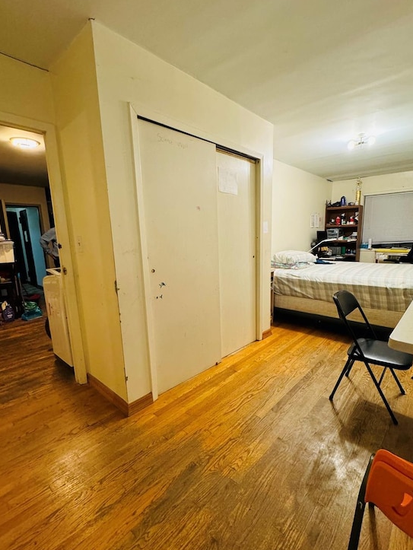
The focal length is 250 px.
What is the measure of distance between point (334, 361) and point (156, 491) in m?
1.90

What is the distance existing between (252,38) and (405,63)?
1.22 metres

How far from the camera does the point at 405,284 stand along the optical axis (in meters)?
2.55

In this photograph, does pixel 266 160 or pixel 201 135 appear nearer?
pixel 201 135

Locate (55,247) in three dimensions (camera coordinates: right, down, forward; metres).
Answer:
(-1.80, -0.31, 3.14)

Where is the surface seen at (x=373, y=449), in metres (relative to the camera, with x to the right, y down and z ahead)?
(0.98, 1.02, 1.39)

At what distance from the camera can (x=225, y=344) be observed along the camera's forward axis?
2.58 meters

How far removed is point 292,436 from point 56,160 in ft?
8.41

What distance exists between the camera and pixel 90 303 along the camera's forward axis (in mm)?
2049

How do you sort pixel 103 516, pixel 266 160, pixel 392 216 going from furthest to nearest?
pixel 392 216 → pixel 266 160 → pixel 103 516

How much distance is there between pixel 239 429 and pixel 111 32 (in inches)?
101

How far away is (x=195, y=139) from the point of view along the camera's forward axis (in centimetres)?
207

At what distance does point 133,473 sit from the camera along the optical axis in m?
1.35

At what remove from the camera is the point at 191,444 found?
1.52 meters

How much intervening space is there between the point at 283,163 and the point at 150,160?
3196mm

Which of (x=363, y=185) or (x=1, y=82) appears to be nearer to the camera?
(x=1, y=82)

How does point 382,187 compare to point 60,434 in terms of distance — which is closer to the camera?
point 60,434

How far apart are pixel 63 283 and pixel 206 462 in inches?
68.4

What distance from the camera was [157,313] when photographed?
1.95 metres

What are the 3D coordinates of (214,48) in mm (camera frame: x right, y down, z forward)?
(62, -1468, 1722)

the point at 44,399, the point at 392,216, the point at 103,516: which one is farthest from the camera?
the point at 392,216

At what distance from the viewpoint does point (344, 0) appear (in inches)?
54.4

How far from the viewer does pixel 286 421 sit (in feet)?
5.44
